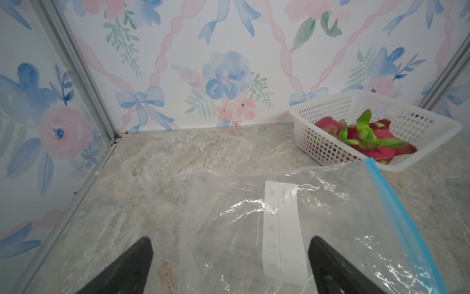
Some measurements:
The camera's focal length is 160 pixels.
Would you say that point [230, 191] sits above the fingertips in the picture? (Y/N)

Y.

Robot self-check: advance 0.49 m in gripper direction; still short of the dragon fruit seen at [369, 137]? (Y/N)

N.

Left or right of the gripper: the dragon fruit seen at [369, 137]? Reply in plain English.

Pretty sure it's right.

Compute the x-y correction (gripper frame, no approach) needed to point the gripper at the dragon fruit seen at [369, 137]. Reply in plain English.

Shift 0.264 m right and 0.035 m down.

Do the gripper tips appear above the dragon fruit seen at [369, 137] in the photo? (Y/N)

N.

